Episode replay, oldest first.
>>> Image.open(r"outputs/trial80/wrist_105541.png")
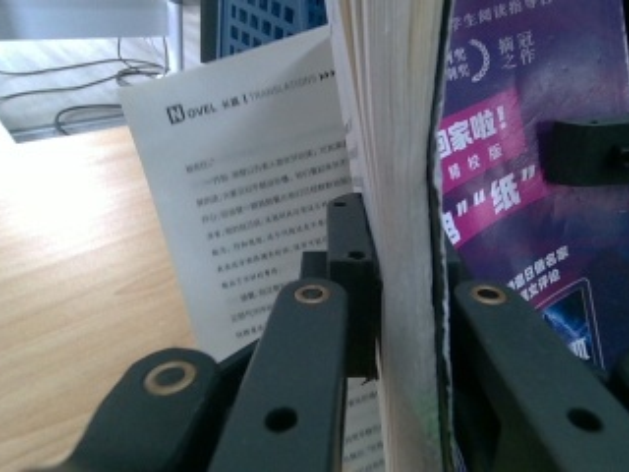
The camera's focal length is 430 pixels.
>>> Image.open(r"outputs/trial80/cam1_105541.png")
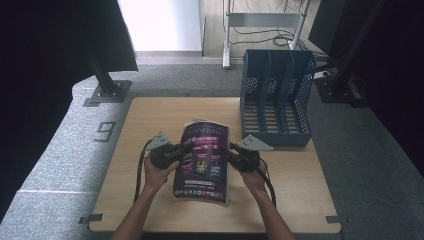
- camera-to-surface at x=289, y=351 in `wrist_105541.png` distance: 6 centimeters.
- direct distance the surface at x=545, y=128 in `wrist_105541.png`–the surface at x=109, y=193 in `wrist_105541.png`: 32 centimeters.
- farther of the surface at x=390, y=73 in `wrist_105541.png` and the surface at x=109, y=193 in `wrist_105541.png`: The surface at x=109, y=193 in `wrist_105541.png`.
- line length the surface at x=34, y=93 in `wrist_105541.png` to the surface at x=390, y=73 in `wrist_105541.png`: 207 centimeters.
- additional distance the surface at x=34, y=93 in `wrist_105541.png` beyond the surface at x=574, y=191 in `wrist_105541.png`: 159 centimeters.
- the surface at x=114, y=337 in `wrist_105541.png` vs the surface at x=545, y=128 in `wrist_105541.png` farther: The surface at x=114, y=337 in `wrist_105541.png`.
